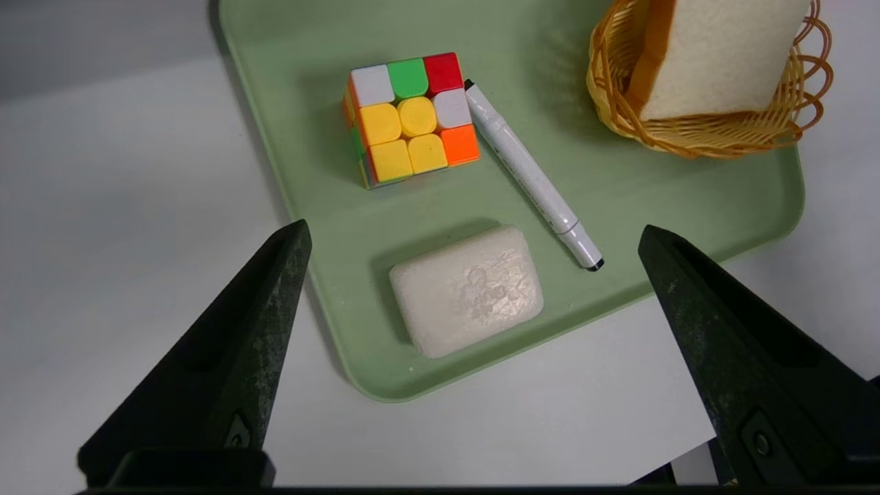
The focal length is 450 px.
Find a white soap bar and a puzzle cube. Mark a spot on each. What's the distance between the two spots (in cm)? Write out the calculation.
White soap bar: pixel (469, 294), depth ≈ 26.3 cm
Puzzle cube: pixel (404, 102), depth ≈ 21.9 cm
Offset across the image ≈ 10.5 cm
Depth offset = 26.3 − 21.9 = 4.4 cm
Distance = √(offset across the image² + depth offset²) = √(10.5² + 4.4²) = 11.4 cm
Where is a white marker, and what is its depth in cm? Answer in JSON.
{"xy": [499, 136], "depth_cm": 27.7}
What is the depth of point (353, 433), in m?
0.279
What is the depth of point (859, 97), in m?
0.380
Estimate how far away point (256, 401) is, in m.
0.084
